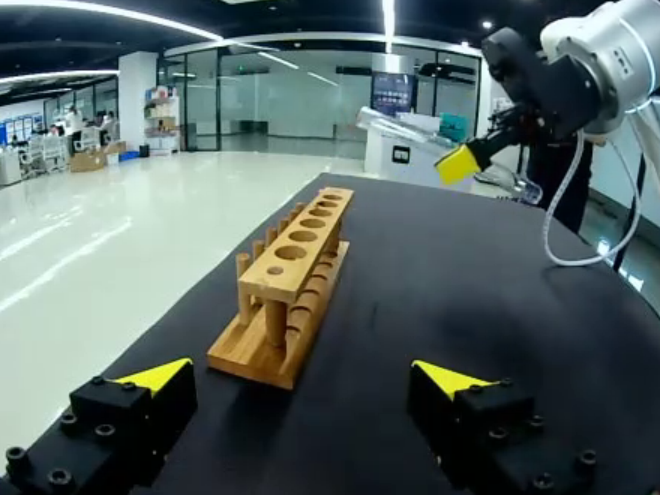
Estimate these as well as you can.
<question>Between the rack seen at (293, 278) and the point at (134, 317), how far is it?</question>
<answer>173.3 centimeters</answer>
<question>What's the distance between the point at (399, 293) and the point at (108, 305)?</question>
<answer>188.2 centimeters</answer>
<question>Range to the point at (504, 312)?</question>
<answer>31.1 centimeters</answer>
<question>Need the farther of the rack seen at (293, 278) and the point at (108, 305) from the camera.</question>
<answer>the point at (108, 305)</answer>
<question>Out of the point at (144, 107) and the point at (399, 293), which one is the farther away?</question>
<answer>the point at (144, 107)</answer>
